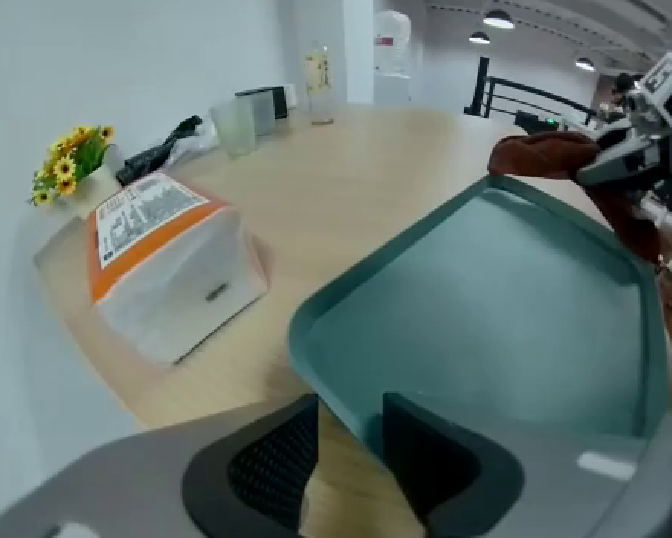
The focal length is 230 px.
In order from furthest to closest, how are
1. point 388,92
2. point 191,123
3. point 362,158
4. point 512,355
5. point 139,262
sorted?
point 388,92 > point 191,123 > point 362,158 > point 512,355 > point 139,262

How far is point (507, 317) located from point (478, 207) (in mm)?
146

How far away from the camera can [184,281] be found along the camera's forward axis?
0.376 ft

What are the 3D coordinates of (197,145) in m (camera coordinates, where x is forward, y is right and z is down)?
(0.461, -0.317, -0.284)

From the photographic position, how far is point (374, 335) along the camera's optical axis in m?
0.137

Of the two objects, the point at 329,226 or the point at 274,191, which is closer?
the point at 329,226

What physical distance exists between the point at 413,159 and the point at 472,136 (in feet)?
0.875

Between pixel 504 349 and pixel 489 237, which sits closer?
pixel 504 349

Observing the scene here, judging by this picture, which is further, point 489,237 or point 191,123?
point 191,123

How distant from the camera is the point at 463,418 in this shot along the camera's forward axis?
62 millimetres

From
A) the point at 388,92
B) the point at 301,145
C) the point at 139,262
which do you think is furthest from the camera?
the point at 388,92

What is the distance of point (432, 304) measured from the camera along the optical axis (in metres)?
0.148

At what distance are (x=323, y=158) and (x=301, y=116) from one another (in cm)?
41.7

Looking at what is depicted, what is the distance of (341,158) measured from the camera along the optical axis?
0.353 metres

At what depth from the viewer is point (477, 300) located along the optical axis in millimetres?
147

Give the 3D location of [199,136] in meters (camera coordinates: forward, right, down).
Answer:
(0.474, -0.326, -0.317)

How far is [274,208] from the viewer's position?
0.840 feet

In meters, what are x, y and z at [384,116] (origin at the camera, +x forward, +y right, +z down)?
(0.589, 0.131, -0.436)

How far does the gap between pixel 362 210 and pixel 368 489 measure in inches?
9.04

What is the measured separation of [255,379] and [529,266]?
23.1 centimetres

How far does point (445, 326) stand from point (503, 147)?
25.9 cm

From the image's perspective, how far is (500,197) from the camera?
243mm

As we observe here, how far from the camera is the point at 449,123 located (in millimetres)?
549
